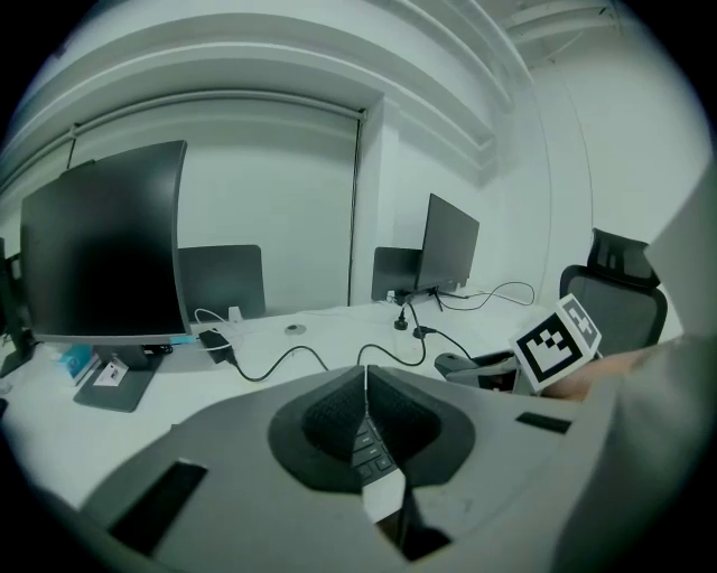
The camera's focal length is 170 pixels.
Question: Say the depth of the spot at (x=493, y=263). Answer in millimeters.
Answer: 1125 mm

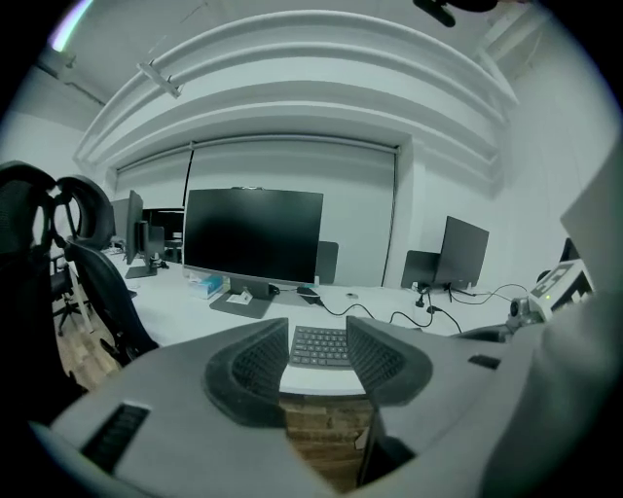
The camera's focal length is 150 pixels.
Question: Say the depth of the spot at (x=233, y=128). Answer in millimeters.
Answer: 861 mm

